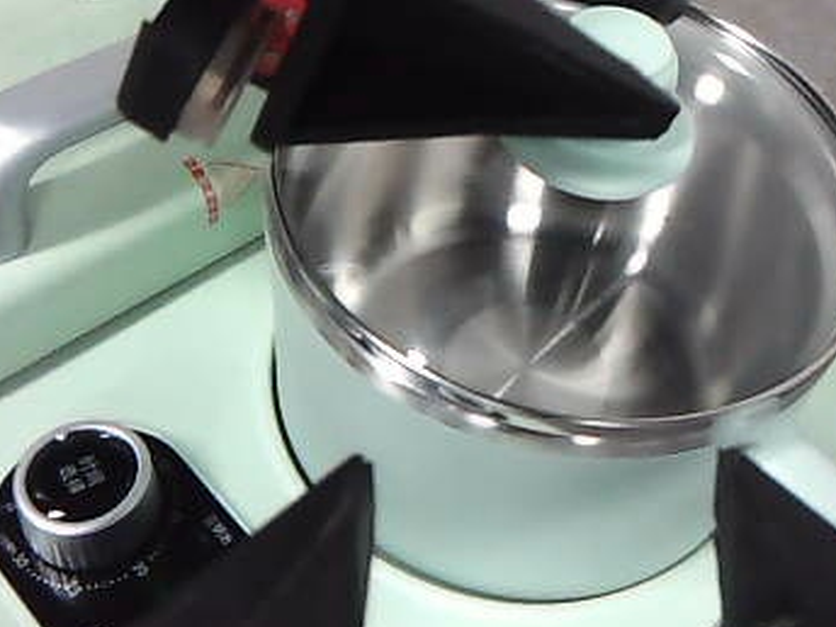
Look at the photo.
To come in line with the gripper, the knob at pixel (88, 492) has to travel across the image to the right.
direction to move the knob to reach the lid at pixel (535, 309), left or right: right
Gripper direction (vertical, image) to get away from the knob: up.
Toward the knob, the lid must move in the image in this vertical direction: down.
